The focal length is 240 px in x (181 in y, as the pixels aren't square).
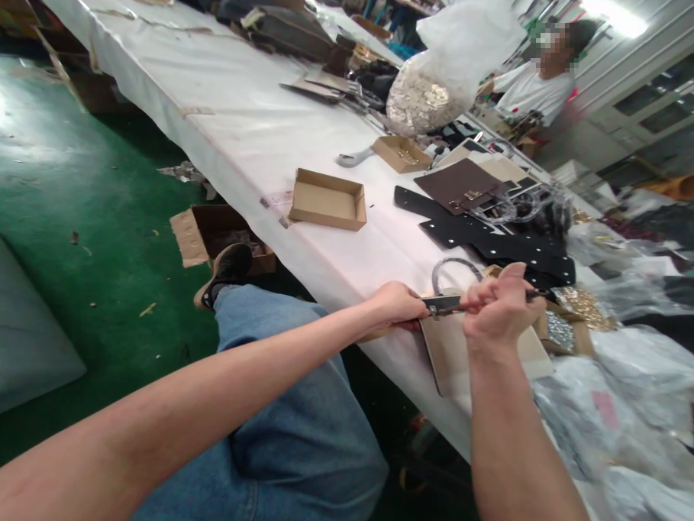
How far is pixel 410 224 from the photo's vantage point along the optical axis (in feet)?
1.915

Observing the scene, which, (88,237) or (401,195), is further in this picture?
(88,237)

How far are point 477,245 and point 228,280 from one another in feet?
2.332

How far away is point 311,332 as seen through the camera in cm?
24.8

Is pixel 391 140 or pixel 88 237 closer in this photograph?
pixel 391 140

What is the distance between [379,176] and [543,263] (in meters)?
0.509

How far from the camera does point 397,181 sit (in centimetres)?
68.0

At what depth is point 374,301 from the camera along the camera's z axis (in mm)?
308

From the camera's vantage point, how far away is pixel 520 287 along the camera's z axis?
0.289 metres

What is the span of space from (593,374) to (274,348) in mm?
637

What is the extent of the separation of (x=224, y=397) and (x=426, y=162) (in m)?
0.900

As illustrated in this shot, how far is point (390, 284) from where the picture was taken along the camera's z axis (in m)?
0.378

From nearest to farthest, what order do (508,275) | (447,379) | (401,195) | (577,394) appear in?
(508,275)
(447,379)
(577,394)
(401,195)

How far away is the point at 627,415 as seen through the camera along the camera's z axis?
17.61 inches

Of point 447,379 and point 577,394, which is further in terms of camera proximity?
point 577,394

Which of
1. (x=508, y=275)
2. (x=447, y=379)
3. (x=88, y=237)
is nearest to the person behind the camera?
(x=508, y=275)

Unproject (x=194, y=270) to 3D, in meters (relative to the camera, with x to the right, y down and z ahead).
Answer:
(-0.665, 0.058, 1.024)

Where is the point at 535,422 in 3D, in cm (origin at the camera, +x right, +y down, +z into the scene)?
(21.8, 24.7, 26.6)

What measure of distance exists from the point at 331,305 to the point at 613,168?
4.450 meters

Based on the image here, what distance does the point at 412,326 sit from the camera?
40.7 cm

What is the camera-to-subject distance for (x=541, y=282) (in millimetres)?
596

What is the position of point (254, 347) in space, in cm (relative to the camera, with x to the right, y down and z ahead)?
(-8.5, 10.6, 21.4)

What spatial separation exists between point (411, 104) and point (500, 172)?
0.425m
